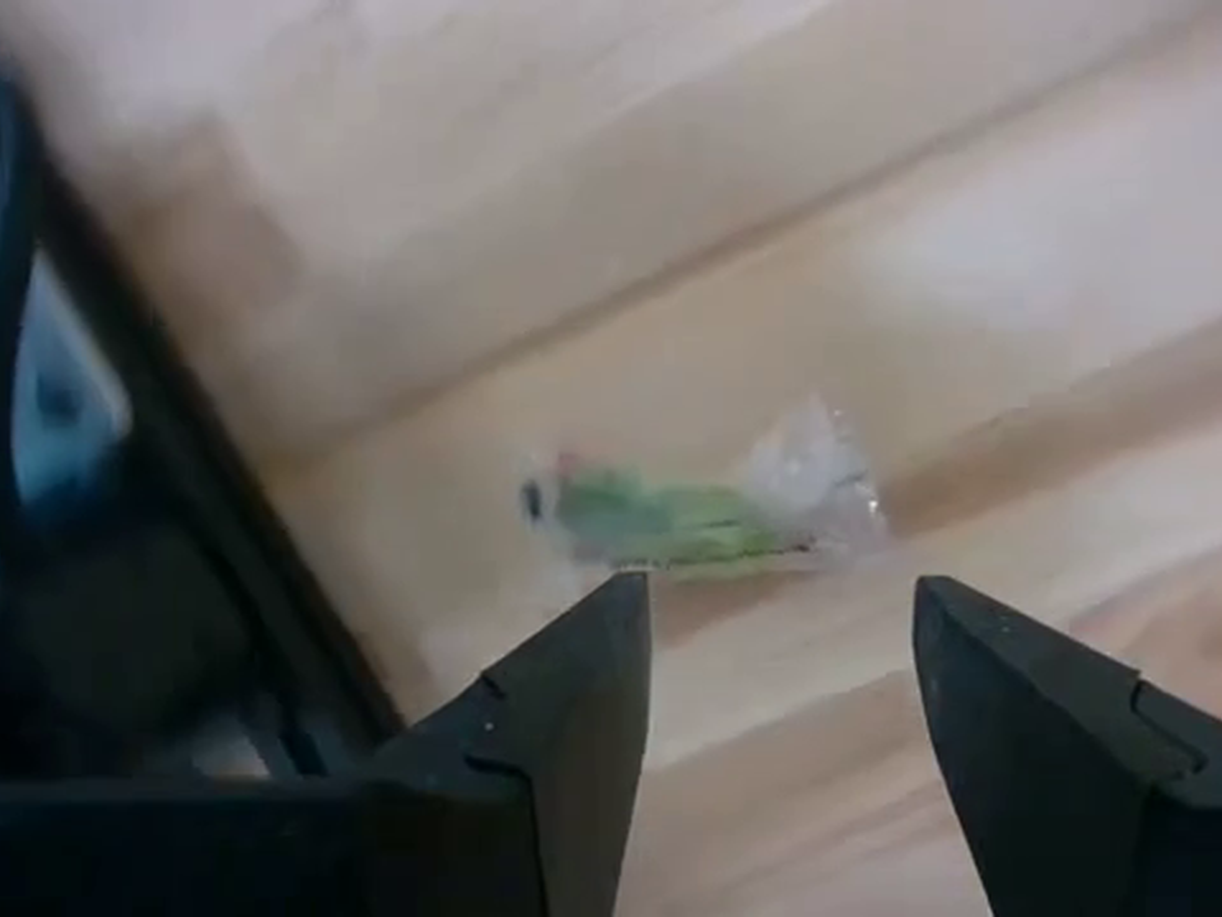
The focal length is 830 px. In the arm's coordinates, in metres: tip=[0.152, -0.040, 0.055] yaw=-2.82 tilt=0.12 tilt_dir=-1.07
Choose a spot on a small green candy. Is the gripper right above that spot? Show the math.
Small green candy: at (691, 518)
Going straight down, the gripper lands at: (766, 485)
Error right in the image ~ -0.015 m
Error up in the image ~ -0.009 m
Image right, in the arm's axes = (cos(yaw), sin(yaw)) = (cos(-2.82), sin(-2.82)) = (-0.949, -0.316)
Image up, in the arm's axes = (-sin(yaw), cos(yaw)) = (0.316, -0.949)
Move = error right * image right + error up * image up = -0.015 * (-0.949, -0.316) + (-0.009) * (0.316, -0.949) = (0.011, 0.013) m
Target = tip + move = (0.152, -0.040) + (0.011, 0.013) = (0.163, -0.027) m
Distance to move = sqrt(0.011**2 + 0.013**2) = 0.017 m
Lined up (within 0.02 m)? 0.017 < 0.02, so yes
